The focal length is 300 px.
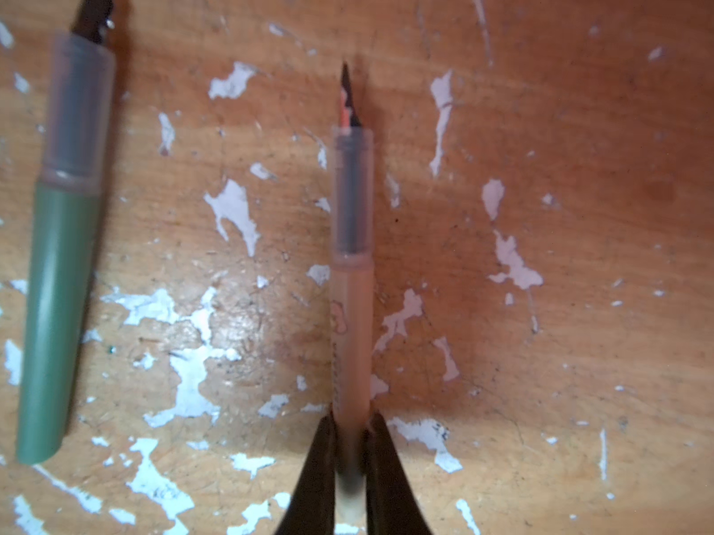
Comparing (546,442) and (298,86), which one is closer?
(298,86)

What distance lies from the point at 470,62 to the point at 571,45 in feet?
0.083

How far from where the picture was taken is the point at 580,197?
0.083m

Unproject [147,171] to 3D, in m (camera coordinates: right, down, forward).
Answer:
(-0.055, -0.024, 0.077)

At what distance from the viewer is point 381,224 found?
83 millimetres

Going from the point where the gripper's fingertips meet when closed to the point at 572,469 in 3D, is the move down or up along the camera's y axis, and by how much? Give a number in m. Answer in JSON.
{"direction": "down", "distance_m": 0.018}

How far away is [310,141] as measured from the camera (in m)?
0.077

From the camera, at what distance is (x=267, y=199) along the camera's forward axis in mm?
80

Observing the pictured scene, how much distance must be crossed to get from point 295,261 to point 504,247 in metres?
0.060

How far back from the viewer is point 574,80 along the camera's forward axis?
0.076 meters

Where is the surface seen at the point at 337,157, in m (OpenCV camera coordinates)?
(-0.005, -0.026, 0.075)

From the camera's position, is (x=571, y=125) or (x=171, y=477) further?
(x=171, y=477)

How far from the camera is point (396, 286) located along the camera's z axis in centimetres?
8.8

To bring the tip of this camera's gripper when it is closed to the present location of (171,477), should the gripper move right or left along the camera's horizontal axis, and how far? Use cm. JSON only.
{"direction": "left", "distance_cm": 6.3}

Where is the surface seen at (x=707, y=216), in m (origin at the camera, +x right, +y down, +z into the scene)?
(0.099, -0.014, 0.086)

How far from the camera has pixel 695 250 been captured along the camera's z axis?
0.291 ft

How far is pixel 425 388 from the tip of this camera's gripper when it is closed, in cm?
2.6

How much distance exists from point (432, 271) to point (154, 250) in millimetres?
79

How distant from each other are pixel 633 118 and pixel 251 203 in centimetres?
10.3

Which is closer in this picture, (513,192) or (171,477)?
(513,192)

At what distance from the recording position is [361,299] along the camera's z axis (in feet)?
0.267

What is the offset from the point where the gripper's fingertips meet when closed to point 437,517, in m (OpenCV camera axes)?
(0.030, 0.036, 0.015)

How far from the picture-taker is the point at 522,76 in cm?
7.5

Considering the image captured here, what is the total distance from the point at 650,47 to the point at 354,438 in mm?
124

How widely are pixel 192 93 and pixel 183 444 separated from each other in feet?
0.329
